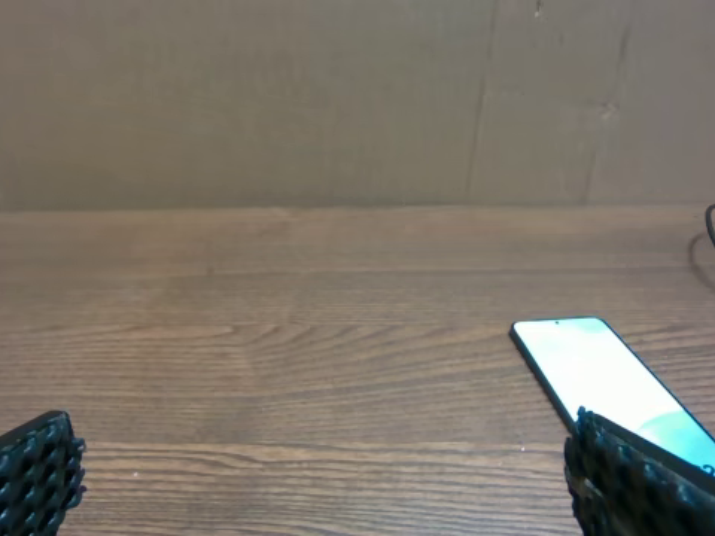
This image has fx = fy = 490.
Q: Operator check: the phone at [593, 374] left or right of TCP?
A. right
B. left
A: A.
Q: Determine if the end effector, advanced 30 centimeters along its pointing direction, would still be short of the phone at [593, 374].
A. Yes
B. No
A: B.
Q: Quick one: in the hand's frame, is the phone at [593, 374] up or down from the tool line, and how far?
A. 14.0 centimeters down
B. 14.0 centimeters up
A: A.
